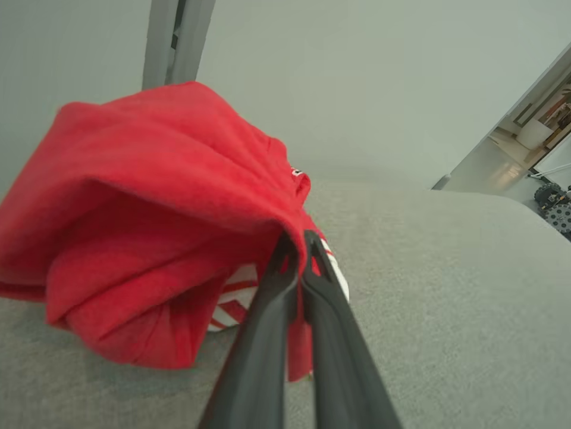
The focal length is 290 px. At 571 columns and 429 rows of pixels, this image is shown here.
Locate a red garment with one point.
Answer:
(146, 208)

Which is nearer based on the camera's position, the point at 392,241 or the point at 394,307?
the point at 394,307

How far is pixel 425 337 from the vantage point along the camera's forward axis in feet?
0.768

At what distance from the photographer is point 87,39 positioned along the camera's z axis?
0.385m

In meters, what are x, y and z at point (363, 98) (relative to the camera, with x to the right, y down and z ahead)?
(0.177, -0.263, 0.652)

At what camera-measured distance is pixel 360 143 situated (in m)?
0.765

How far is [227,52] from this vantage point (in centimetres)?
47.0

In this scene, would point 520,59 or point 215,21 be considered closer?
point 215,21

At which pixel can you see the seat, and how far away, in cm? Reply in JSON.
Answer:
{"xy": [474, 298], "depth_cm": 30.0}

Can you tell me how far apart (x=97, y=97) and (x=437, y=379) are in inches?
21.79

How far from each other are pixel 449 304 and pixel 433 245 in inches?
3.51

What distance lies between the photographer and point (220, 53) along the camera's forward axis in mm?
469

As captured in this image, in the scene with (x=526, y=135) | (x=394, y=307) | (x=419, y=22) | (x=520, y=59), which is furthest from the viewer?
(x=526, y=135)

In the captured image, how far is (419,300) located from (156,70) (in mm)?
479

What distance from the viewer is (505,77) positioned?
0.789m

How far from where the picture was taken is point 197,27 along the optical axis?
1.406 ft

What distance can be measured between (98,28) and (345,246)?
0.429m

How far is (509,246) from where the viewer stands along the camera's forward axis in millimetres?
439

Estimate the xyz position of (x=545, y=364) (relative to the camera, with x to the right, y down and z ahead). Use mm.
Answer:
(252, 146, 269)
